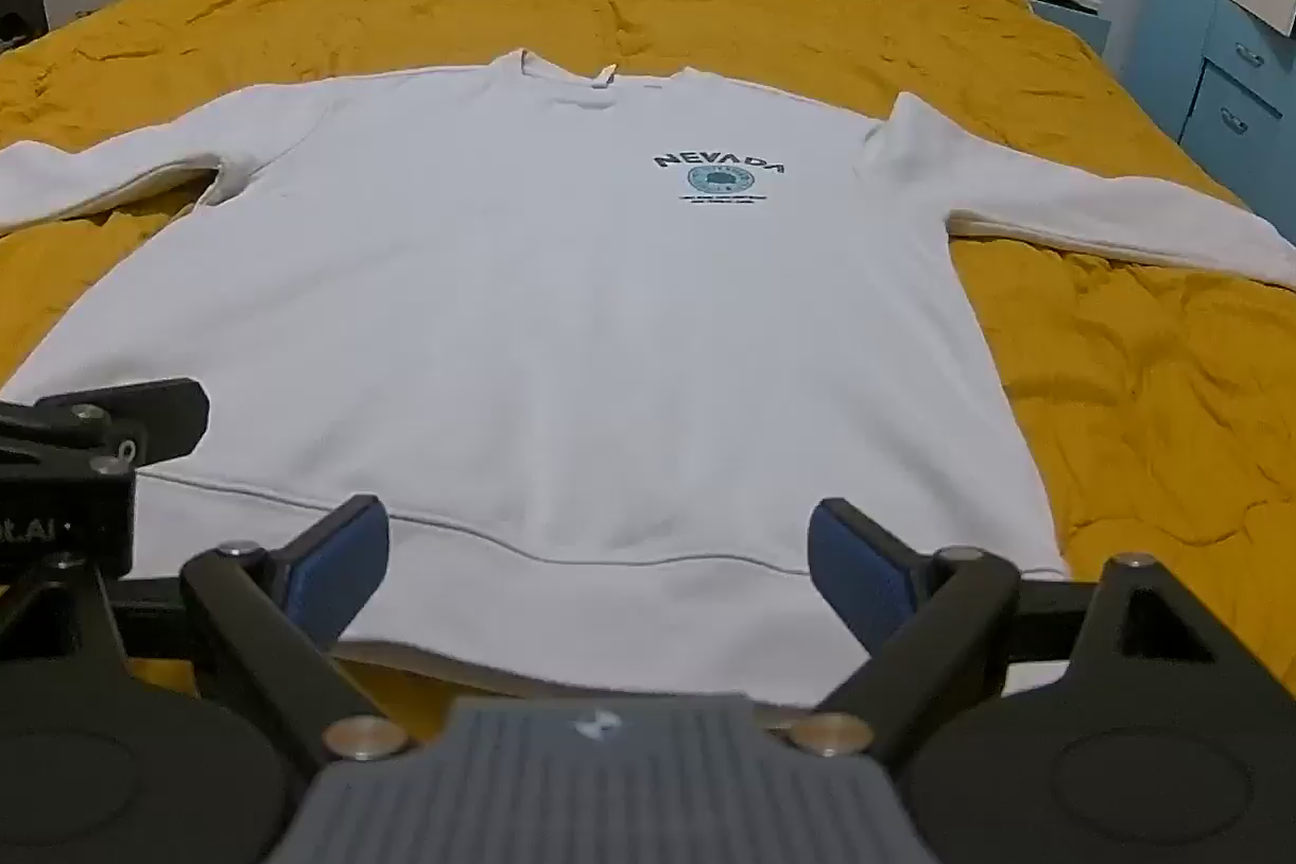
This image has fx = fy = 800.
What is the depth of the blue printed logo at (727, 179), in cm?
59.4
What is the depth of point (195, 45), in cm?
85.1
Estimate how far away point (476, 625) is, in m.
0.24
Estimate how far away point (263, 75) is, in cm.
75.4
